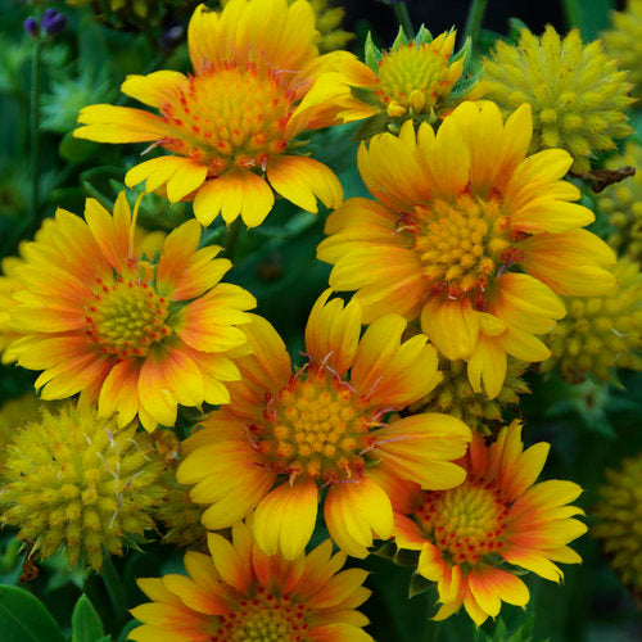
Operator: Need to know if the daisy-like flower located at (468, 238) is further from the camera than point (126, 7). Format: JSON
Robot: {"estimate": false}
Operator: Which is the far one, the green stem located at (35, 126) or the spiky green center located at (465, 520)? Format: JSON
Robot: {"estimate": "green stem"}
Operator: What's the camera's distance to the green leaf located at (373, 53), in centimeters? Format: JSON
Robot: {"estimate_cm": 37.8}
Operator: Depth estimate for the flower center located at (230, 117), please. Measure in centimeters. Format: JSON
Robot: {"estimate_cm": 37.3}
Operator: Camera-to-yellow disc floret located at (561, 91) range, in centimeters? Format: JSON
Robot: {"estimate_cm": 37.9}
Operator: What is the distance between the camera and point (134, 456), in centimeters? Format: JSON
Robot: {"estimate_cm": 35.2}
